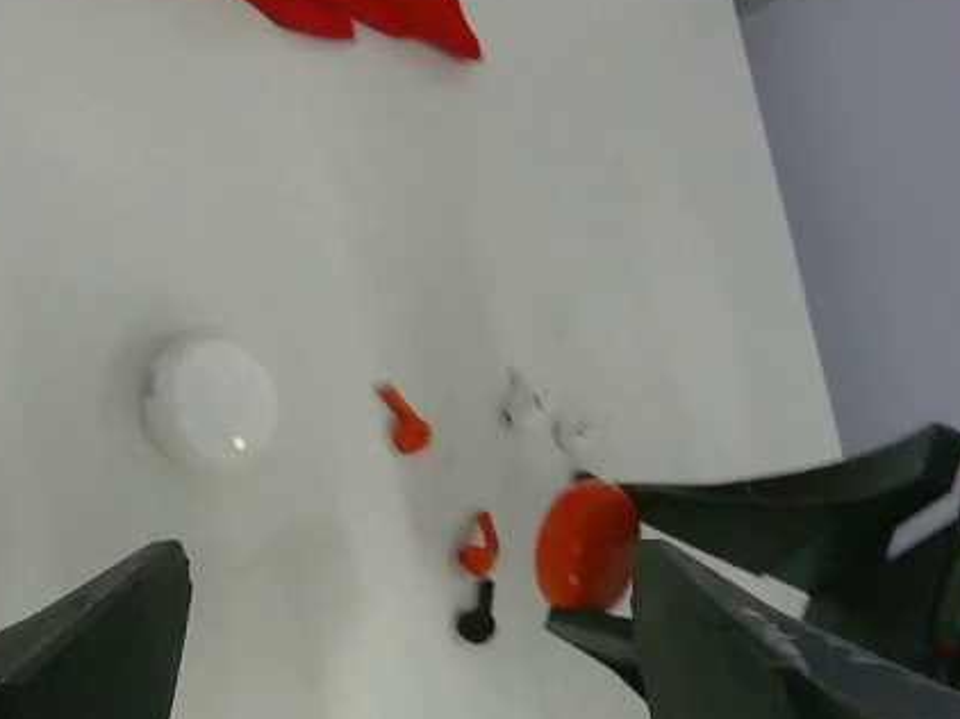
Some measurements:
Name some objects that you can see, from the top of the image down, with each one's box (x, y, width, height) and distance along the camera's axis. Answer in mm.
small white plastic piece: [141, 337, 137, 134], 295 mm
small white plastic piece: [500, 369, 44, 61], 436 mm
small red plastic piece: [380, 385, 52, 70], 375 mm
small white plastic piece: [553, 416, 48, 44], 469 mm
small red plastic piece: [457, 512, 43, 68], 393 mm
small black plastic piece: [457, 580, 39, 66], 385 mm

